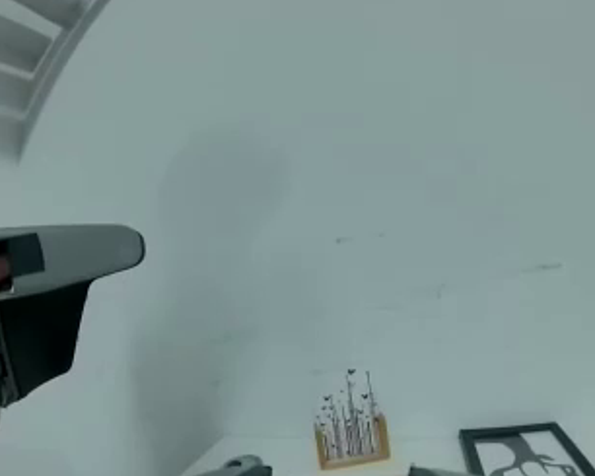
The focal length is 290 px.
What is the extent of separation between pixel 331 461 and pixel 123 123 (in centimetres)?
75.8

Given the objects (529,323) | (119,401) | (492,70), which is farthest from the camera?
(119,401)

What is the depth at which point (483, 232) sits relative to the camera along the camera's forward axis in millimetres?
350

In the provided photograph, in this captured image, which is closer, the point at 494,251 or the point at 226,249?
the point at 494,251

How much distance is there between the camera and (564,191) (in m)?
0.315

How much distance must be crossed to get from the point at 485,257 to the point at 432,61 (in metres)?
0.297

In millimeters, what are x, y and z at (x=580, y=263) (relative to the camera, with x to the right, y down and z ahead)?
(375, 7, 295)

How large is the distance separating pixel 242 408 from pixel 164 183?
430mm

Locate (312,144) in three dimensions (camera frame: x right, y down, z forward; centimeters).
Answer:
(2.0, -14.0, 45.2)

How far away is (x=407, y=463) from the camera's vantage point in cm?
28.8

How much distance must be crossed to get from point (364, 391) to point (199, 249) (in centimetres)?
35.5

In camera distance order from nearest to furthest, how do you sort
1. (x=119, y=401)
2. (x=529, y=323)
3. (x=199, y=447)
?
(x=529, y=323), (x=199, y=447), (x=119, y=401)

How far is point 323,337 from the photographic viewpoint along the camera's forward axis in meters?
0.405

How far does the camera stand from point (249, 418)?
42.5 centimetres

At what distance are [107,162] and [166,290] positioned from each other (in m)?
0.337

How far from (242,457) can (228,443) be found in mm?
57

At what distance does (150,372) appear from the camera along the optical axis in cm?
51.3

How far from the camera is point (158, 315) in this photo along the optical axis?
0.522 meters

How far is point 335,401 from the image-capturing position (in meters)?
0.347

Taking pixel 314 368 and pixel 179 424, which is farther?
pixel 179 424

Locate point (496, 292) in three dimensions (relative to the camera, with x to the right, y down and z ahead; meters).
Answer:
(0.262, 0.059, 0.332)

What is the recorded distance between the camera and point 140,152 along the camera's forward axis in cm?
58.5
